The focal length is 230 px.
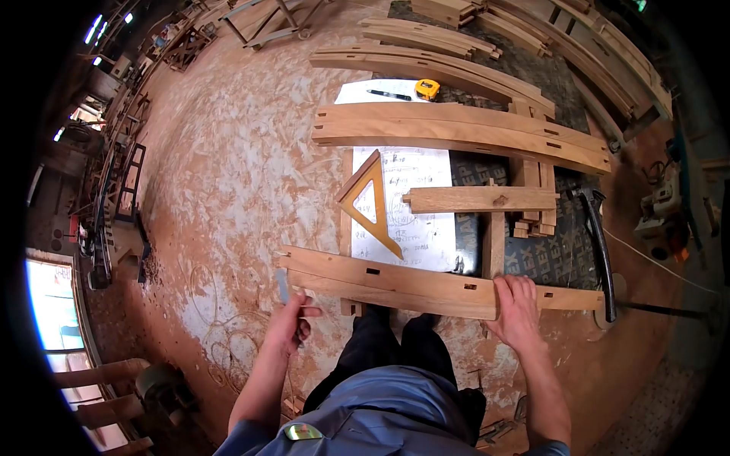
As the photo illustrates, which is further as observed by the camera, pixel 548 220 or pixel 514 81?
pixel 514 81

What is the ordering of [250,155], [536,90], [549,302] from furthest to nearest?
1. [250,155]
2. [536,90]
3. [549,302]

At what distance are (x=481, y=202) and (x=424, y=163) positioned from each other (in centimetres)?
14.6

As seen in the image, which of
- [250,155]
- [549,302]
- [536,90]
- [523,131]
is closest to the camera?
[549,302]

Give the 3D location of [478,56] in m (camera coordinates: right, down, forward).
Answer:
(0.321, -0.601, 0.576)

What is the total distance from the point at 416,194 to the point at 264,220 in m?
1.29

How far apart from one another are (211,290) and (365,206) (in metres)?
1.69

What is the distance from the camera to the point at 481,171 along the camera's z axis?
0.55 metres

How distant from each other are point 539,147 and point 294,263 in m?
0.57

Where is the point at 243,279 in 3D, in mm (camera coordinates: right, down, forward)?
(-985, 326, 1403)

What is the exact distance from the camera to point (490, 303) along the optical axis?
1.278 feet

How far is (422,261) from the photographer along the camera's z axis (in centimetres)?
45.6

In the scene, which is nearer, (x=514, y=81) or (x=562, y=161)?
(x=562, y=161)

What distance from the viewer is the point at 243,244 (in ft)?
4.62

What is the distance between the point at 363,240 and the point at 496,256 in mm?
279

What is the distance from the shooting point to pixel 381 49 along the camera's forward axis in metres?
0.57

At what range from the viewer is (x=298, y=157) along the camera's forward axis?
4.632 feet

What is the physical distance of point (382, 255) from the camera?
465 millimetres

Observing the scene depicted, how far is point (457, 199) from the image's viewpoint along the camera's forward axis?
16.86 inches

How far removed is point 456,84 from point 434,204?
426 millimetres

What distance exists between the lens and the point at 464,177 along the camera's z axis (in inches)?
21.69

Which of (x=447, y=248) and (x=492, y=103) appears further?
(x=492, y=103)

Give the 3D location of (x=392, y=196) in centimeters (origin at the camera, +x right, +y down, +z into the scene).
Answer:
(1.7, -7.5, 47.4)
